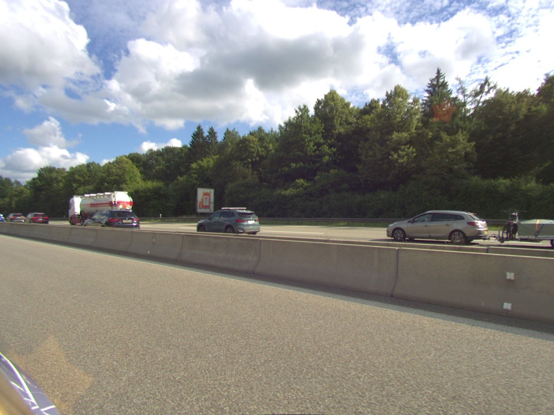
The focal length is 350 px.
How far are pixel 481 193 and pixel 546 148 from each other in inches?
485

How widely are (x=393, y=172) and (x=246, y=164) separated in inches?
1444

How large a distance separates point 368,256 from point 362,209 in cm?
3273

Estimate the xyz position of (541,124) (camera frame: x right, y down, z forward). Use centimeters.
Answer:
(2852, -873, 3585)

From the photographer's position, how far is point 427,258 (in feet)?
18.1

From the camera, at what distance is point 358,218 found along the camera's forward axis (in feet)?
127

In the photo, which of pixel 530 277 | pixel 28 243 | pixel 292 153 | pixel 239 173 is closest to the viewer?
pixel 530 277

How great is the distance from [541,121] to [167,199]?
67.1 m

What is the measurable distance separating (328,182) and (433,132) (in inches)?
537

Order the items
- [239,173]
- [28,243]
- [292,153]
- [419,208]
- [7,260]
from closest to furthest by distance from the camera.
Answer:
[7,260] < [28,243] < [419,208] < [292,153] < [239,173]

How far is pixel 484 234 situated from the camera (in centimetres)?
1396

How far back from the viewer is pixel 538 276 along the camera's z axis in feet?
14.7

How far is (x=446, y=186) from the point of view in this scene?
33.3 m

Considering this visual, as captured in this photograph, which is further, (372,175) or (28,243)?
(372,175)

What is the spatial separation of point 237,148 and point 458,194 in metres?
43.8

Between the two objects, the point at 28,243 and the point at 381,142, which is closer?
the point at 28,243

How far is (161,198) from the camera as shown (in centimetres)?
7484

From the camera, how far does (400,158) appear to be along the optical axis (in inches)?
1487

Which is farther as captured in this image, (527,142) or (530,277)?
(527,142)

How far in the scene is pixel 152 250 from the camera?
11806mm

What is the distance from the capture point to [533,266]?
4.58 m

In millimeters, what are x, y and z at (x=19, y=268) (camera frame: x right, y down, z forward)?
(-7055, 1629, 9883)

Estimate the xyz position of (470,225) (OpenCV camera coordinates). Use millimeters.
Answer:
(8214, 744, 14299)
